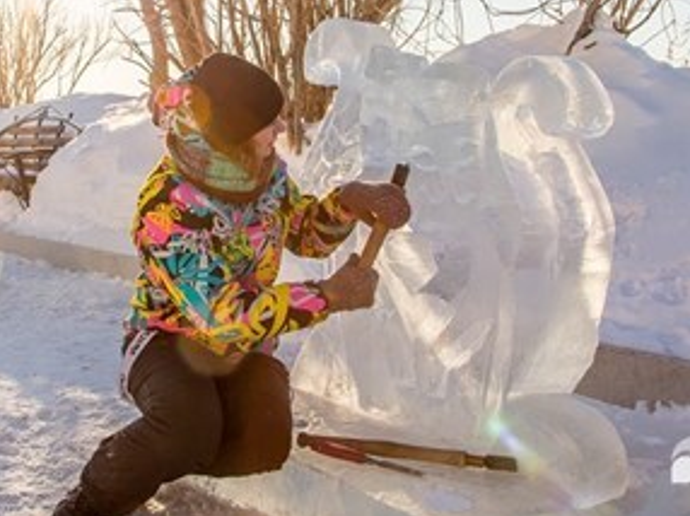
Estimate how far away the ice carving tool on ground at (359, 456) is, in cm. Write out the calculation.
Edge pixels: (296, 437), (421, 472)
Real size ≈ 34.6 cm
Apparent size = sqrt((421 - 296)^2 + (472 - 437)^2) = 130 px
Focal length ≈ 1090 px
Depth = focal length * real size / apparent size = 1090 * 34.6 / 130 = 290.1 cm
